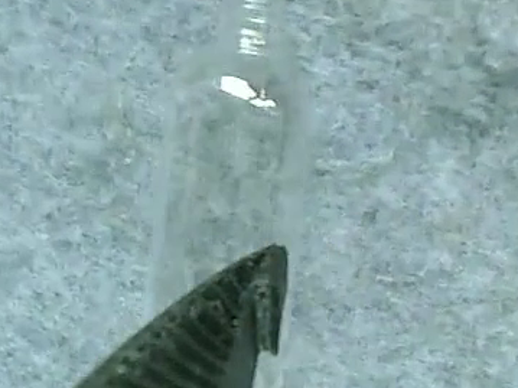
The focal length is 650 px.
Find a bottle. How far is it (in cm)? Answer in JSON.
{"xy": [234, 166], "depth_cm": 20.7}
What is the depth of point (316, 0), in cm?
20.0
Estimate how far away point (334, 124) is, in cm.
20.1
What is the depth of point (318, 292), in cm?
20.4
